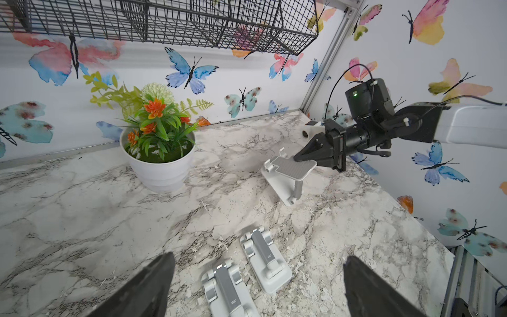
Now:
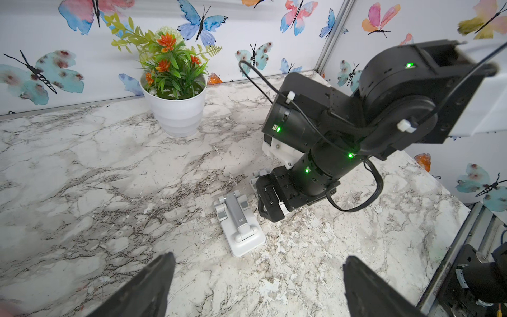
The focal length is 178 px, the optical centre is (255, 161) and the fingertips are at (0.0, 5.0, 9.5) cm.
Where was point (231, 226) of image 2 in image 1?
[222, 308]
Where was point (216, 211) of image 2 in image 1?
[204, 289]
